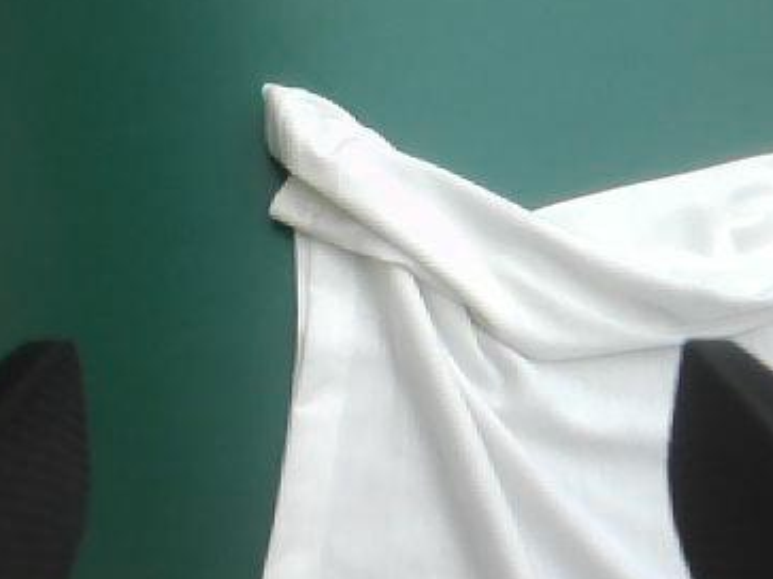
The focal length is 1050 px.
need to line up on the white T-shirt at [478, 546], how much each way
1.5 inches to the right and 8.5 inches down

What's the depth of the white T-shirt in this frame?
around 15.8 inches

